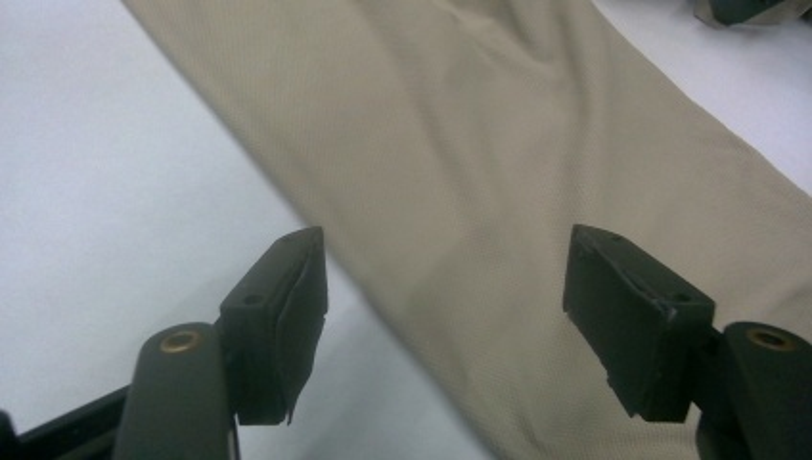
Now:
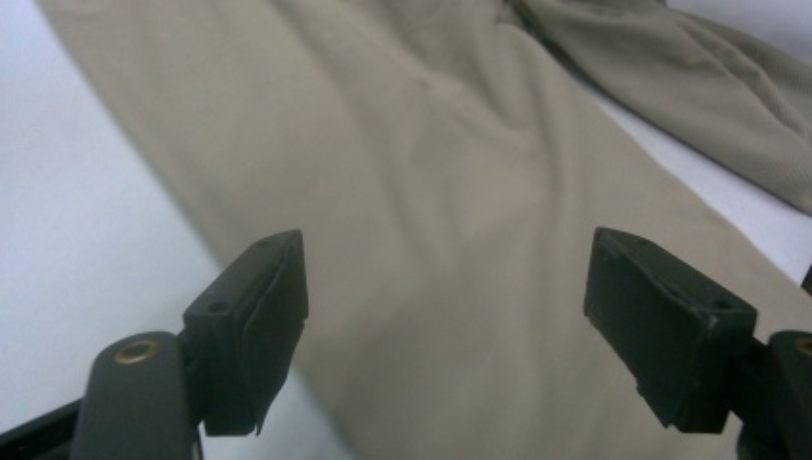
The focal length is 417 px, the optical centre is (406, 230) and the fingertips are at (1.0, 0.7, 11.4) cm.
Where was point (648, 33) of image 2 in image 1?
out of view
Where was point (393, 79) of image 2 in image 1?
[425, 12]
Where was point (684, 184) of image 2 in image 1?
[706, 112]
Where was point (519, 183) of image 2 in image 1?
[548, 110]
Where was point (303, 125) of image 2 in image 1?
[341, 59]
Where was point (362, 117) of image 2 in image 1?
[397, 51]
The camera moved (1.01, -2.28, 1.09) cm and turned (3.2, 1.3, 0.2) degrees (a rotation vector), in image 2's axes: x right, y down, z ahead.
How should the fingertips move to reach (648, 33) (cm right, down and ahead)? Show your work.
In image 1: out of view, so can't triangulate
Depth by eye ~ 20.7 cm
Right of the camera = (x - centre x) * depth / focal length = (648 - 406) * 20.7 / 417 = 12.0 cm
Down from the camera = (y - centre y) * depth / focal length = (33 - 230) * 20.7 / 417 = -9.8 cm
From the fingertips = (right, down, depth) - fingertips = (12.0, -9.8, 20.7) - (1.0, 0.7, 11.4) = (11.0, -10.5, 9.3) cm
Would closing now pinch that exact spot? no
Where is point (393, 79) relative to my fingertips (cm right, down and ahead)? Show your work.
In image 1: (425, 12)
Lens distortion: small
Corrected for the turn = (425, 12) rotated by (-3.2, -1.3, -0.2) degrees = (414, 41)
Disparity in y = 41 - 79 = -38 px
Pixels from centre = 41 - 230 = -189 px
Depth = (focal length * move down - pixels from centre * move ahead) / disparity = (417 * (-2.28) - (-189) * 1.09) / (-38) = (-950.76 - (-206.01)) / (-38) = -744.75 / (-38) = 19.6 cm
Right of the camera = (x - centre x) * depth / focal length = (393 - 406) * 19.6 / 417 = -0.6 cm
Down from the camera = (y - centre y) * depth / focal length = (79 - 230) * 19.6 / 417 = -7.1 cm
From the fingertips = (right, down, depth) - fingertips = (-0.6, -7.1, 19.6) - (1.0, 0.7, 11.4) = (-1.6, -7.8, 8.2) cm
Would closing now pinch that exact spot? no
